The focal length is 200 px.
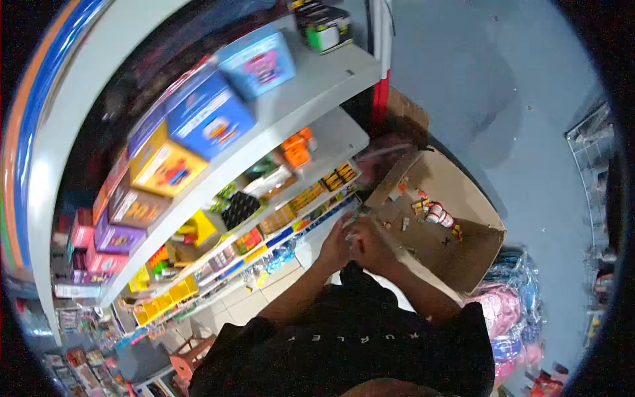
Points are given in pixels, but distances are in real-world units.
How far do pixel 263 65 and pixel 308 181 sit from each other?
32.5cm

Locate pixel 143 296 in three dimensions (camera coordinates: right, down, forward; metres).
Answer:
(-0.564, 0.319, 0.456)

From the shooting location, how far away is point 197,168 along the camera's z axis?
23.6cm

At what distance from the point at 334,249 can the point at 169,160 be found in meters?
0.378

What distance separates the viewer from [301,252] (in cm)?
129.3

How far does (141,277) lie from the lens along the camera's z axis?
41.2 centimetres

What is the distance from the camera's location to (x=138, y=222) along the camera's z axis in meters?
0.220

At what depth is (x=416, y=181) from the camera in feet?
2.914

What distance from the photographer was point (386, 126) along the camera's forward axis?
2.824 feet

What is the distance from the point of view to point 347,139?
476 mm

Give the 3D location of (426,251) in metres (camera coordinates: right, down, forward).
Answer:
(0.562, 0.240, 0.854)

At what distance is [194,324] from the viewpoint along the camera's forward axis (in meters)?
1.468

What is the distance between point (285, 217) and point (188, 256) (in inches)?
15.98

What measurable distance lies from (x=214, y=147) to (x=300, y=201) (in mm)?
549

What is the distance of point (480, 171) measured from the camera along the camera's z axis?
580 millimetres

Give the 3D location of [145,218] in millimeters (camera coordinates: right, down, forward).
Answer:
(-245, 24, 227)
